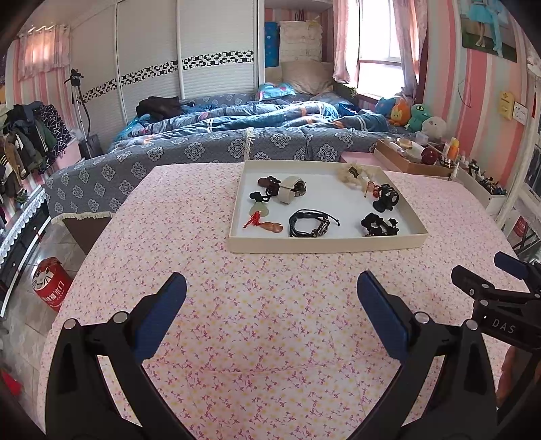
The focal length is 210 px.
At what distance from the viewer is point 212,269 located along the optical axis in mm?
273

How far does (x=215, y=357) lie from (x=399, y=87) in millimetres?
2074

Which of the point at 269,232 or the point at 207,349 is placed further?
the point at 269,232

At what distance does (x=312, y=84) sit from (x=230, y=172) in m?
2.226

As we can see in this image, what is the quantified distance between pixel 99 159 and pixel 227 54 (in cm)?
209.8

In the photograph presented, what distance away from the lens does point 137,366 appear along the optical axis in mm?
42

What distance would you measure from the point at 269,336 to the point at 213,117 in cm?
155.9

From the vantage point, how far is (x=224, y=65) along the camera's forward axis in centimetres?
203.8

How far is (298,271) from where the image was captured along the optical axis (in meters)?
0.275

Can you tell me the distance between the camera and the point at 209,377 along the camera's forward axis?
162mm

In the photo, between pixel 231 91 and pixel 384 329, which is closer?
pixel 384 329

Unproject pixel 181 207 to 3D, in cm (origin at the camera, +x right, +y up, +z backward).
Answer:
(-17.2, 1.7, -38.0)

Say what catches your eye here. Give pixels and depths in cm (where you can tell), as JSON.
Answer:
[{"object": "black cord bracelet", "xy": [309, 227]}, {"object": "tray", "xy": [324, 244], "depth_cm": 28.5}, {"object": "black clip", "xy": [384, 199], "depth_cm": 36.2}, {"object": "bench", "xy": [169, 219], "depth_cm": 35.3}, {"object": "red cord", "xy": [257, 215]}, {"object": "black bead bracelet", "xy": [378, 224]}]

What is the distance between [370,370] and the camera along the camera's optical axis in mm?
163

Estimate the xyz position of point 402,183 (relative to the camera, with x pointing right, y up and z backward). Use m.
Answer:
(0.344, 0.083, -0.463)

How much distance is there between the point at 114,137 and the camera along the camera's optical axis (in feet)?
7.559

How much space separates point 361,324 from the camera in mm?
211

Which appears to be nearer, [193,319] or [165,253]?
[193,319]
